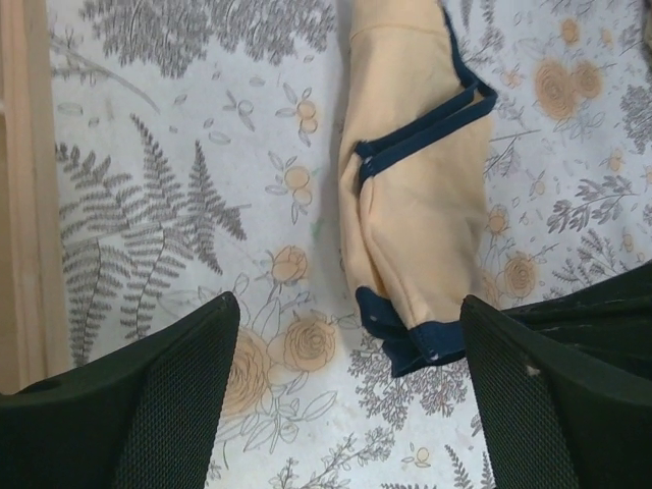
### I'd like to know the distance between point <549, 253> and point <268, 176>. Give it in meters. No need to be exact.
0.20

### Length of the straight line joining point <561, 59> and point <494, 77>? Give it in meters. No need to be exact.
0.07

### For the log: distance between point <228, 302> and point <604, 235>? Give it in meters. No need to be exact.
0.29

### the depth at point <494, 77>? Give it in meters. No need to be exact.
0.28

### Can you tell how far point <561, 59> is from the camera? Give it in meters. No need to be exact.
0.31

